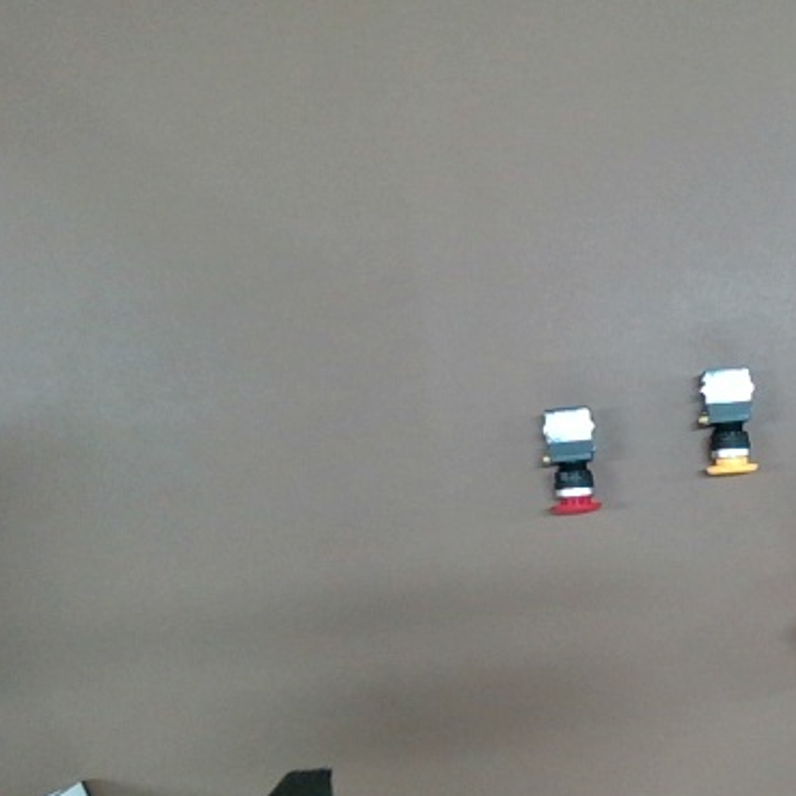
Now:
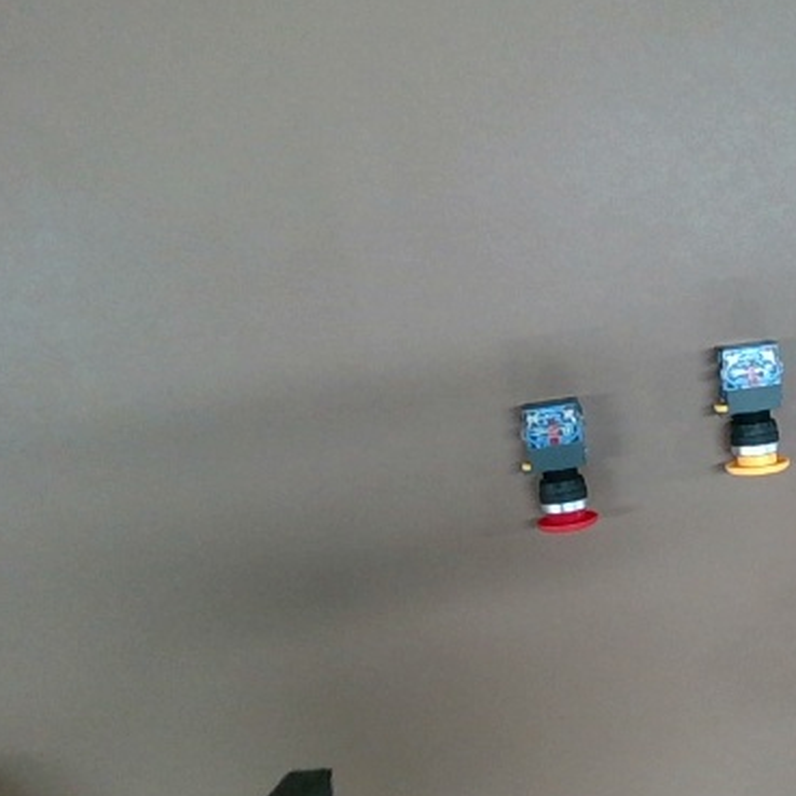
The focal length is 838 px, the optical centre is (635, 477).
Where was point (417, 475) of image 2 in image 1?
[458, 466]
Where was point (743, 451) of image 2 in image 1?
[720, 454]
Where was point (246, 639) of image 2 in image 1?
[306, 598]
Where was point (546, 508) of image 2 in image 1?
[560, 494]
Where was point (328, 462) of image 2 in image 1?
[389, 452]
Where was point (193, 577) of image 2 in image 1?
[269, 541]
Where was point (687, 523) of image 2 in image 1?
[675, 518]
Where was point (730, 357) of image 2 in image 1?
[711, 376]
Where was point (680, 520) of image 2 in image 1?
[669, 515]
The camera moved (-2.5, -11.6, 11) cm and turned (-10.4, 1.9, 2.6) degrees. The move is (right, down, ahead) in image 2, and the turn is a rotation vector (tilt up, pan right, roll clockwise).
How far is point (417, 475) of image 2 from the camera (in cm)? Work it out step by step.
Same point in image 1: (458, 466)
Lens distortion: small
Corrected for the turn = (458, 466) rotated by (10.4, -1.9, -2.6) degrees = (421, 320)
Disparity in y = 320 − 475 = -155 px
Pixels from centre = 320 − 477 = -157 px
Depth = (focal length × move down − pixels from centre × move ahead) / disparity = (838 × (-11.6) − (-157) × 11) / (-155) = (-9720.8 − (-1727)) / (-155) = -7993.8 / (-155) = 51.6 cm
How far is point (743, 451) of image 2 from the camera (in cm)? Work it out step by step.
Same point in image 1: (720, 454)
Lens distortion: small
Corrected for the turn = (720, 454) rotated by (10.4, -1.9, -2.6) degrees = (689, 296)
Disparity in y = 296 − 451 = -155 px
Pixels from centre = 296 − 477 = -181 px
Depth = (focal length × move down − pixels from centre × move ahead) / disparity = (838 × (-11.6) − (-181) × 11) / (-155) = (-9720.8 − (-1991)) / (-155) = -7729.8 / (-155) = 49.9 cm
